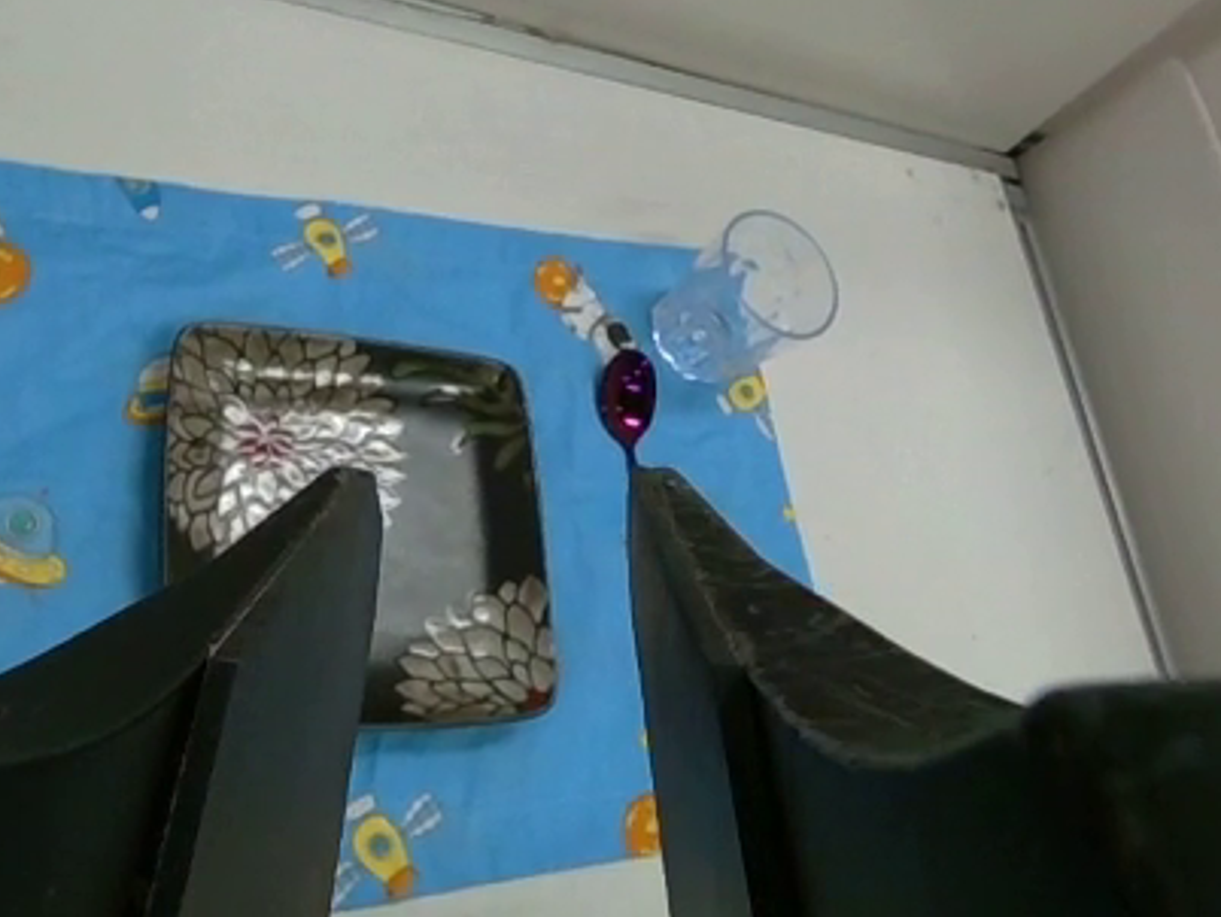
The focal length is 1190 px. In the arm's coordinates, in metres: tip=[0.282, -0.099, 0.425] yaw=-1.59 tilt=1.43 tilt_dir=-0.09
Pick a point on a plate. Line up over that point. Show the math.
Plate: at (274, 408)
Going straight down, the gripper lands at: (36, 859)
Error right in the image ~ 0.067 m
Error up in the image ~ 0.207 m
Image right, in the arm's axes = (cos(yaw), sin(yaw)) = (cos(-1.59), sin(-1.59)) = (-0.019, -1.000)
Image up, in the arm's axes = (-sin(yaw), cos(yaw)) = (1.000, -0.019)
Move = error right * image right + error up * image up = 0.067 * (-0.019, -1.000) + 0.207 * (1.000, -0.019) = (0.206, -0.071) m
Goal = tip + move = (0.282, -0.099) + (0.206, -0.071) = (0.488, -0.170) m
Distance to move = sqrt(0.206**2 + (-0.071)**2) = 0.218 m
Lined up before moving (within 0.02 m)? 0.218 >= 0.02, so no
